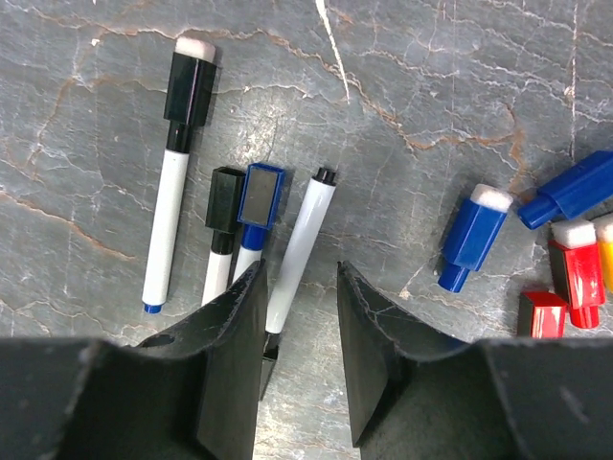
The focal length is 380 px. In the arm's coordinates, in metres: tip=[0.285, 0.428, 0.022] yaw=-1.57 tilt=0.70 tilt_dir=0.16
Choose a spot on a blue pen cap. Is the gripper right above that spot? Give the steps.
Blue pen cap: pixel (584, 186)
Spot straight below the gripper: (303, 269)
Gap right in the image ≈ 0.096 m
Gap up in the image ≈ 0.037 m
Image right, in the arm's axes = (cos(yaw), sin(yaw)) = (cos(-1.57), sin(-1.57)) = (0.001, -1.000)
Image up, in the arm's axes = (-sin(yaw), cos(yaw)) = (1.000, 0.001)
Move = gap right * image right + gap up * image up = 0.096 * (0.001, -1.000) + 0.037 * (1.000, 0.001) = (0.037, -0.096) m
Target = tip + move = (0.285, 0.428) + (0.037, -0.096) = (0.322, 0.332) m
Length of the move = sqrt(0.037^2 + (-0.096)^2) = 0.103 m
Lined up (within 0.02 m)? 0.103 >= 0.02, so no
